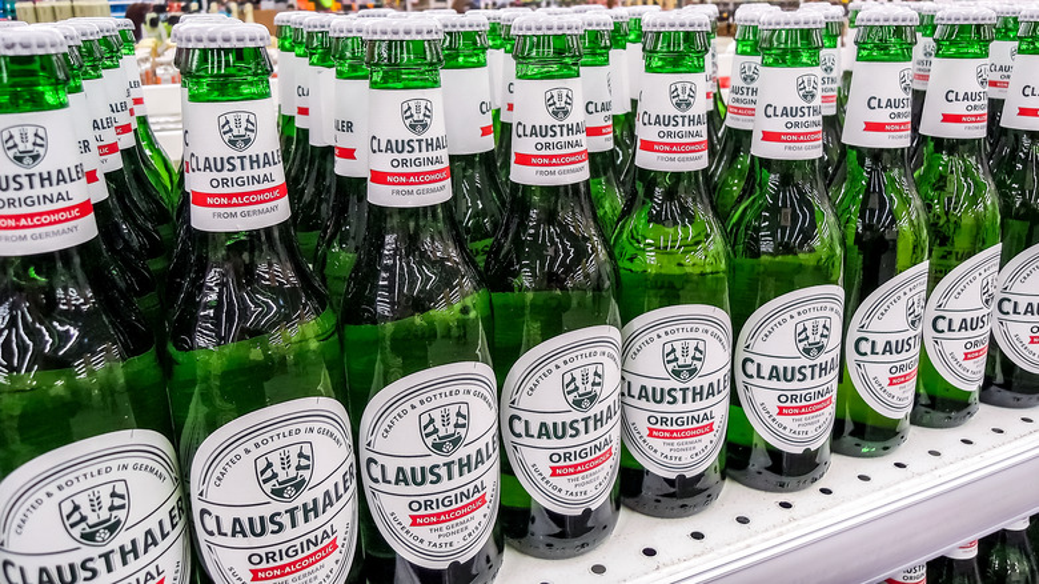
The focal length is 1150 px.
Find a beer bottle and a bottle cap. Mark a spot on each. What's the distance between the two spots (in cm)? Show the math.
Beer bottle: at (553, 312), depth ≈ 48.4 cm
Bottle cap: at (404, 30), depth ≈ 42.1 cm
Gap across the image ≈ 11.9 cm
Depth gap = 48.4 - 42.1 = 6.3 cm
Total distance = √(gap across the image² + depth gap²) = √(11.9² + 6.3²) = 13.5 cm
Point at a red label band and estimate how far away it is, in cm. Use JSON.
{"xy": [239, 198], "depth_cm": 40.3}
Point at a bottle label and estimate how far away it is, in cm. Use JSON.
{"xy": [433, 463], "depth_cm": 44.1}
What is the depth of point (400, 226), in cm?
44.7
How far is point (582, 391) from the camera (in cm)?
47.7
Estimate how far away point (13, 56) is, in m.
0.36
